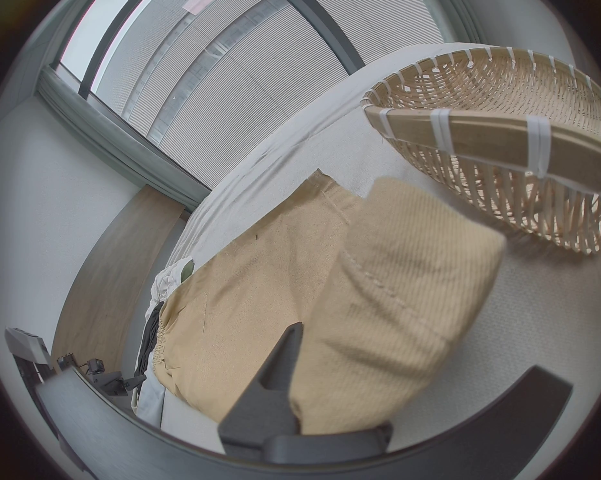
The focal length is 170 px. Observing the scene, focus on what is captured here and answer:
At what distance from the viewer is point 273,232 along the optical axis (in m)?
0.194

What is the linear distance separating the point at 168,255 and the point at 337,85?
1.488 meters

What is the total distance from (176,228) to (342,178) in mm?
1405

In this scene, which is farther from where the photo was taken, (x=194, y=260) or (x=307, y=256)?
(x=194, y=260)

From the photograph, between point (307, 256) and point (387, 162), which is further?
point (387, 162)

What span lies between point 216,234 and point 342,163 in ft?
1.244

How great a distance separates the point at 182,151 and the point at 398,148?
1.479 metres

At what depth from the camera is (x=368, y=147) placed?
203 millimetres

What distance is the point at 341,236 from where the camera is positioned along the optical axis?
133mm

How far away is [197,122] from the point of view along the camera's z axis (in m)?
0.898

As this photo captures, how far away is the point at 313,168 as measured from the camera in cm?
27.2

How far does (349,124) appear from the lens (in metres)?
0.283

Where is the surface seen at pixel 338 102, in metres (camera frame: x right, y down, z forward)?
(0.116, -0.420, 0.414)

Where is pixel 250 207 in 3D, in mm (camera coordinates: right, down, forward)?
(-113, -72, 363)

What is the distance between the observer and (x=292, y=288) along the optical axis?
131mm

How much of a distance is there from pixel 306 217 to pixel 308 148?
0.238 metres

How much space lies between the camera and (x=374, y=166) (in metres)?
0.175

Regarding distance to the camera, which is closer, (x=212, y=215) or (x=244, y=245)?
(x=244, y=245)

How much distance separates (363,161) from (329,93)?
2.363 ft

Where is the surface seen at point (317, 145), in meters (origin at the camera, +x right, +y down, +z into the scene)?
(0.034, -0.195, 0.315)

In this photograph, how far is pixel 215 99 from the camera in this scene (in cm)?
81.3

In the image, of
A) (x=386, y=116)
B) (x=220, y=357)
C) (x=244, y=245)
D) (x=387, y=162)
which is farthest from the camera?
(x=244, y=245)

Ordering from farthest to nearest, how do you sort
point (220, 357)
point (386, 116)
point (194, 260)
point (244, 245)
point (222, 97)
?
1. point (222, 97)
2. point (194, 260)
3. point (244, 245)
4. point (220, 357)
5. point (386, 116)
